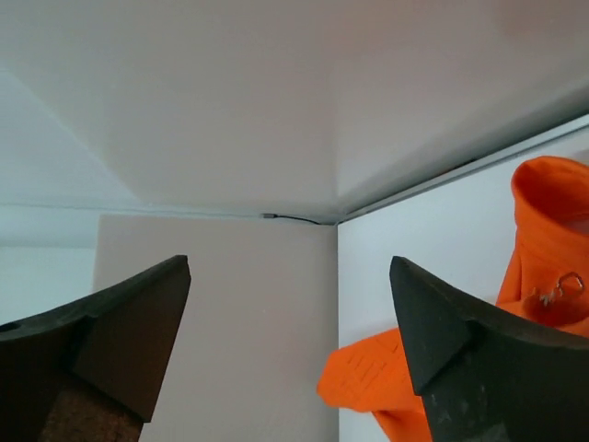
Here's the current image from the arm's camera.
Operator: Depth check: which is nearer the camera, the spot at <552, 239> or the spot at pixel <54, 143>?
Robot: the spot at <552, 239>
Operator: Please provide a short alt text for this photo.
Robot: Robot gripper near orange fabric among pale panels
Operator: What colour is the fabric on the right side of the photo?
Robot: The fabric is bright orange.
Operator: How far from the camera would you say the spot at pixel <379, 223> is? (Unit: centimetres)
Robot: about 70.5 cm
Operator: camera distance: the spot at pixel <41, 259> less than the spot at pixel <567, 170>? Reply YES or NO.
Robot: NO
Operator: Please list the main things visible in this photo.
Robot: Fabric, two gripper fingers, pale panels, a thin dark cable
